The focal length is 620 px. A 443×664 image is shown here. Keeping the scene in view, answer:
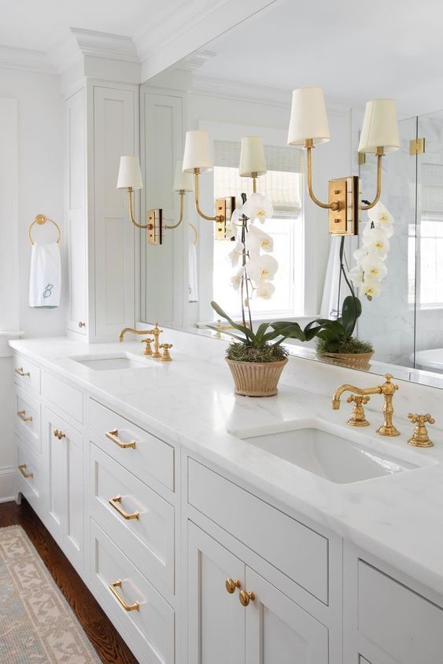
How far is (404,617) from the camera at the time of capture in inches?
35.3

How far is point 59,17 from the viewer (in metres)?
2.85

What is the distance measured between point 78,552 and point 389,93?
1984 mm

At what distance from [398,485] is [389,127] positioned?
98cm

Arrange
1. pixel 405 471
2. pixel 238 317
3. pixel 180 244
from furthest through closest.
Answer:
pixel 180 244 > pixel 238 317 > pixel 405 471

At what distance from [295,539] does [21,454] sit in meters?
2.52

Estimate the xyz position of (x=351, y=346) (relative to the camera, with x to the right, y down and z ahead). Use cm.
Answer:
(40, 5, 193)

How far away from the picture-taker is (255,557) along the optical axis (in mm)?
1260

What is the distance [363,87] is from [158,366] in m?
1.39

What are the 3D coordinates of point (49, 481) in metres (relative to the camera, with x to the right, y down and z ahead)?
(-0.78, 0.68, 2.80)

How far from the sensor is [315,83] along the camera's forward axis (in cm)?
194

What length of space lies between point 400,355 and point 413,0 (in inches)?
36.5

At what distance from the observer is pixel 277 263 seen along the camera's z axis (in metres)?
2.03

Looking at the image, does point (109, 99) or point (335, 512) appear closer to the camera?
point (335, 512)

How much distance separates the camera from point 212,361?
2.70m

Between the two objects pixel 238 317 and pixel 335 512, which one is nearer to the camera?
pixel 335 512

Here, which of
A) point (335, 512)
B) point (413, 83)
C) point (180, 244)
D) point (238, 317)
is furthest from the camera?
point (180, 244)

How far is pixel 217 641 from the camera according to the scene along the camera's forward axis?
1.44 meters

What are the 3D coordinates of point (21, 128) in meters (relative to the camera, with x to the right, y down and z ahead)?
(-1.09, -1.11, 3.38)

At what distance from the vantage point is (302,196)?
2.09 meters

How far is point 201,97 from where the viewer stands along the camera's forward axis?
2643 millimetres

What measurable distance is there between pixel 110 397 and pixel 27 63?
2217mm

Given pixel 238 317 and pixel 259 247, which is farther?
pixel 238 317
